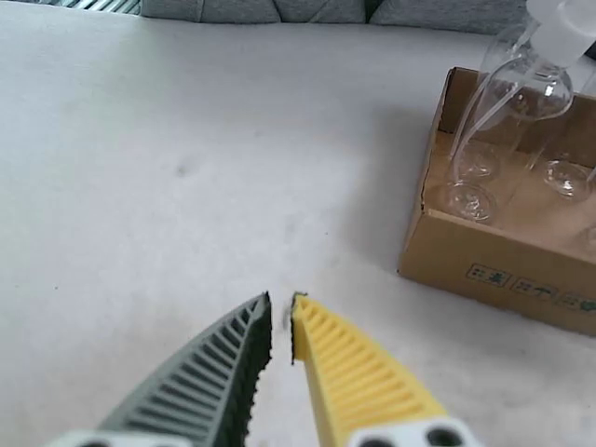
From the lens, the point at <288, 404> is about 22.9 centimeters away.
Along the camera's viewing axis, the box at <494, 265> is 23.4 centimeters out.
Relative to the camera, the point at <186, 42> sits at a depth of 48.9 centimeters.
